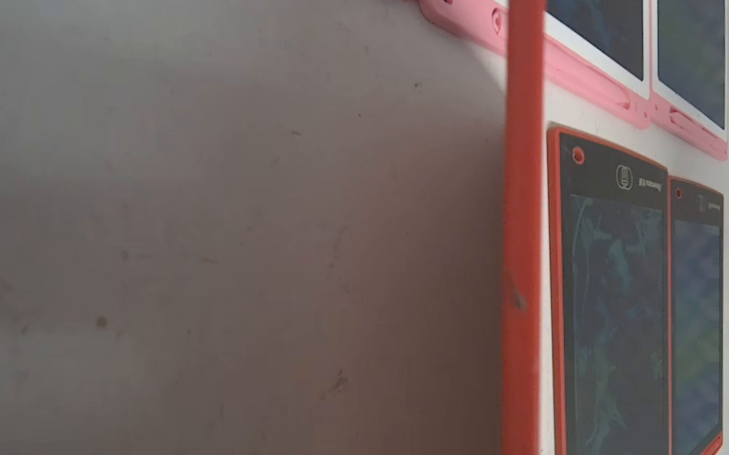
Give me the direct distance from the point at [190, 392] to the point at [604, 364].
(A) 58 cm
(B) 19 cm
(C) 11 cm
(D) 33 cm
B
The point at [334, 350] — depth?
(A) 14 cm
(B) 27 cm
A
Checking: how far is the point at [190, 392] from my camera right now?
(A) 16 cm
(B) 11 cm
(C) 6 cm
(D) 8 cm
B
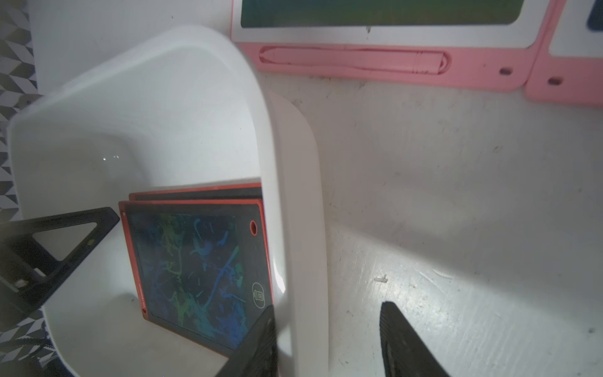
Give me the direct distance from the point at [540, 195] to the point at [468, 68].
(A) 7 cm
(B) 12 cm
A
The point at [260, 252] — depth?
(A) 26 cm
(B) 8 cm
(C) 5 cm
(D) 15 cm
D
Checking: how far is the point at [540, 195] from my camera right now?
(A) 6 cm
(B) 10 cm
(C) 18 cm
B
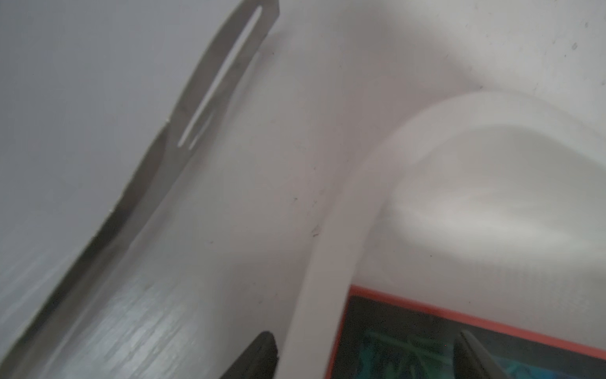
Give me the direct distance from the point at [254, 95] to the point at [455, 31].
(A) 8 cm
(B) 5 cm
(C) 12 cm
C
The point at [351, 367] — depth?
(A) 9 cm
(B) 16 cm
A
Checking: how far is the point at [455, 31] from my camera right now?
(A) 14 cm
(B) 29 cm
A
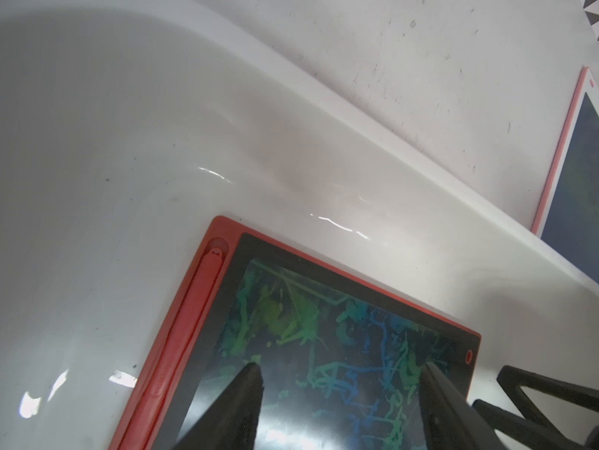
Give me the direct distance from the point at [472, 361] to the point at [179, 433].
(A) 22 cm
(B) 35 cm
A
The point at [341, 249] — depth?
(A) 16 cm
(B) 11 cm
A
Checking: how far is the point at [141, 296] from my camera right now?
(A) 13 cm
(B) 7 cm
A
